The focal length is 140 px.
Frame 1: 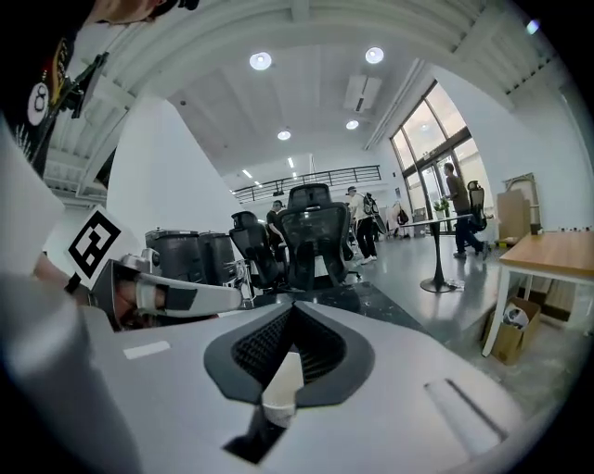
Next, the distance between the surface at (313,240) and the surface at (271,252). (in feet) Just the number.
1.8
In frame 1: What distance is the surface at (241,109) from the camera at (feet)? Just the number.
11.0
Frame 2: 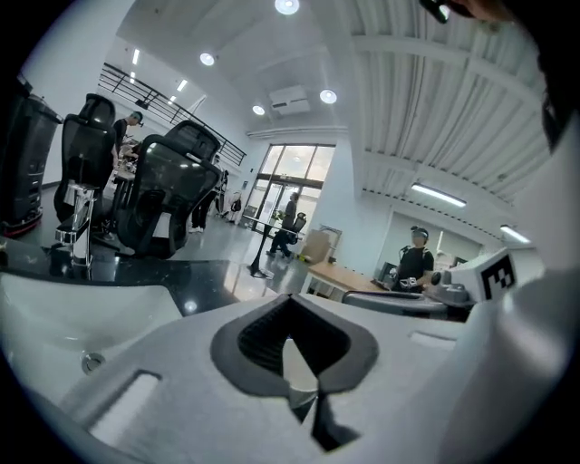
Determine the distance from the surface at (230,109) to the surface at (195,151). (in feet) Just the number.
19.0
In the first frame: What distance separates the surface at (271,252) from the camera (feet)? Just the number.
4.5
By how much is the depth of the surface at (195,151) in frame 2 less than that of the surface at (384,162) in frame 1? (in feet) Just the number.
13.6
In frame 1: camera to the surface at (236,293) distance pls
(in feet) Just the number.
0.4
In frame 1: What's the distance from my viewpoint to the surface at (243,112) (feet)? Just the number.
11.4
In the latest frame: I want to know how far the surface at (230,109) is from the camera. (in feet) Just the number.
13.2
